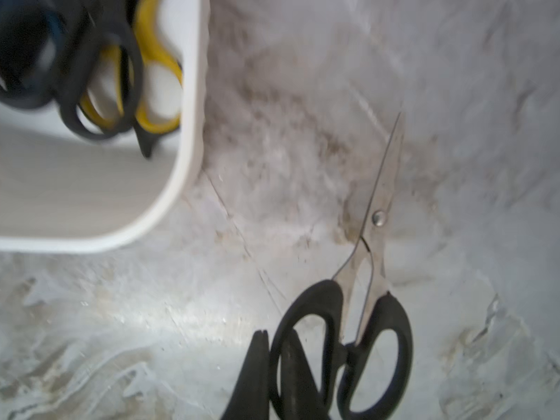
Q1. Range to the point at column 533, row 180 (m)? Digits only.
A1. 0.184

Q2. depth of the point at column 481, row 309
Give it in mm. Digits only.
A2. 192

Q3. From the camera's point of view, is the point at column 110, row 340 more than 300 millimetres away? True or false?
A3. False

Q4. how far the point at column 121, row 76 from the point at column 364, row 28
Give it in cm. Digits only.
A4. 16.3

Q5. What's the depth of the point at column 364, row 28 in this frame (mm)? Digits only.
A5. 164

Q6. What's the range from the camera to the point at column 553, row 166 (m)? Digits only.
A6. 0.184

